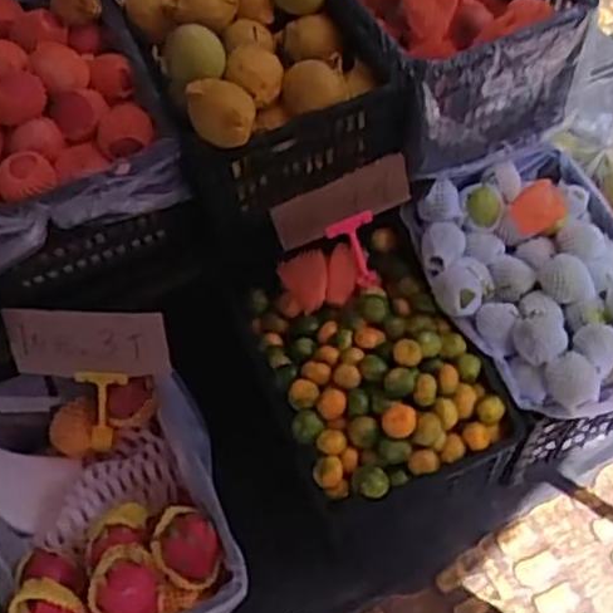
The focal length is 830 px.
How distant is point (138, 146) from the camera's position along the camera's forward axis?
1221mm

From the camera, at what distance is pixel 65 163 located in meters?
1.216

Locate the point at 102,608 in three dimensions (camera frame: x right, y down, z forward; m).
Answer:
(-0.289, 0.428, 1.233)

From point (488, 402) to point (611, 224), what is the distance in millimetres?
458

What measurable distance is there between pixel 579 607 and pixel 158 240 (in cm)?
94.5

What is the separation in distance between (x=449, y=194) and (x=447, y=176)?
32mm

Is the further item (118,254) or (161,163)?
(118,254)

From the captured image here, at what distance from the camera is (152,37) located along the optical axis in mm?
1402

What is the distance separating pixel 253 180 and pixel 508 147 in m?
0.508

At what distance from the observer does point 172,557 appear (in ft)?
4.164

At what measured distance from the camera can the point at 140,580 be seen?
1.234 m

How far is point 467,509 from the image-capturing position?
1.556m

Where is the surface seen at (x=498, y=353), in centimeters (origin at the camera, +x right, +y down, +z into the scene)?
(31.1, 7.6, 134.9)

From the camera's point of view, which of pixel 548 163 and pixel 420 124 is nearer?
pixel 420 124

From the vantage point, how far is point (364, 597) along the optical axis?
5.033 ft

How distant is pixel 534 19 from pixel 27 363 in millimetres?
1005

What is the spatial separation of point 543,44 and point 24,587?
1.132 metres

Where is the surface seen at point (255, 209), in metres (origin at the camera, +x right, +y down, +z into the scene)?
(-0.084, -0.161, 1.373)

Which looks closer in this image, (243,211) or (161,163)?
(161,163)

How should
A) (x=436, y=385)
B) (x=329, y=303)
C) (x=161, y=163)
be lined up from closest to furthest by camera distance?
(x=161, y=163), (x=436, y=385), (x=329, y=303)

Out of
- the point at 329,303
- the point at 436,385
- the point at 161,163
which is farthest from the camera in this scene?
the point at 329,303

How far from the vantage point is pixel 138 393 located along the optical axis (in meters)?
1.444

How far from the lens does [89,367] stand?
1404mm
